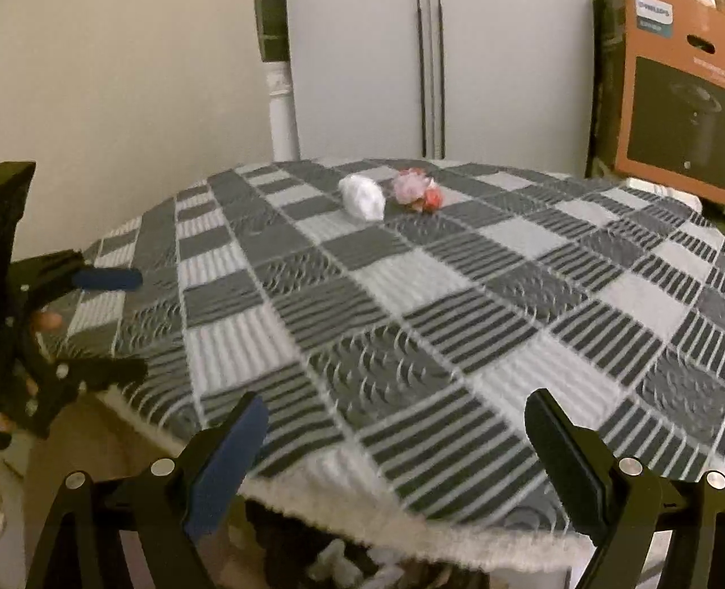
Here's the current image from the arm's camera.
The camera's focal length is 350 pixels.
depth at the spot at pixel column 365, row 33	893 millimetres
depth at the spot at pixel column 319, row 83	1046 millimetres
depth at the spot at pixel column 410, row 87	958 millimetres
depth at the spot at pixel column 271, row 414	189 millimetres
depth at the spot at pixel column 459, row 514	134 millimetres
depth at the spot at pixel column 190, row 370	225 millimetres
